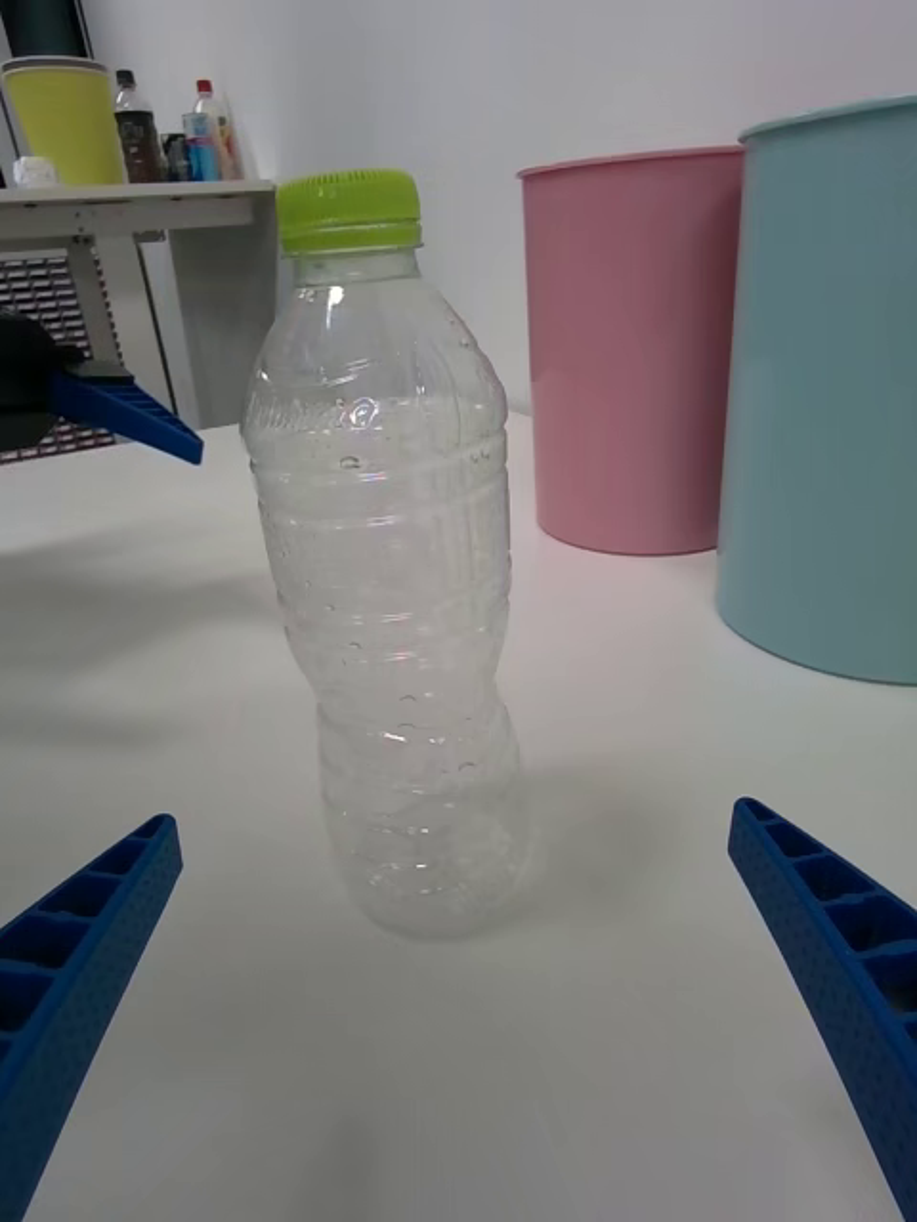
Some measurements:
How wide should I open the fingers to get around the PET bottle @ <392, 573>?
5.9 cm
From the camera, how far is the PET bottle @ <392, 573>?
17.0 cm
